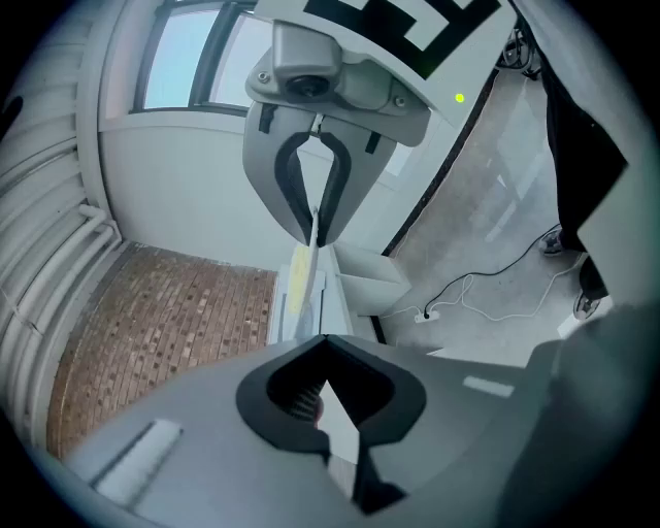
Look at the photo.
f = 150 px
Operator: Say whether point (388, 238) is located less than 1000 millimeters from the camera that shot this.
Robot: No
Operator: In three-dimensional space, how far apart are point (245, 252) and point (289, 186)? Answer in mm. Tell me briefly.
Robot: Just about 1283 millimeters.
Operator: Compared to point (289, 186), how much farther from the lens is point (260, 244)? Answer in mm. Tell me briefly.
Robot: 1075 millimeters farther.
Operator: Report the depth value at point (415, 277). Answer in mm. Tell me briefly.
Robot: Depth: 1121 millimeters.
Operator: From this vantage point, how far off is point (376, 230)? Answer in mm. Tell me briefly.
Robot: 1237 millimeters or so.
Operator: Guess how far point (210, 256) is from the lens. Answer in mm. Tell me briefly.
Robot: The camera is 1147 millimeters from point (210, 256).
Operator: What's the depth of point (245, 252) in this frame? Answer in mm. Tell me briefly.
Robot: About 1190 millimeters from the camera.
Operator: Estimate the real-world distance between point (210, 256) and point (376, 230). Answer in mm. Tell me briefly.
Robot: 1429 millimeters
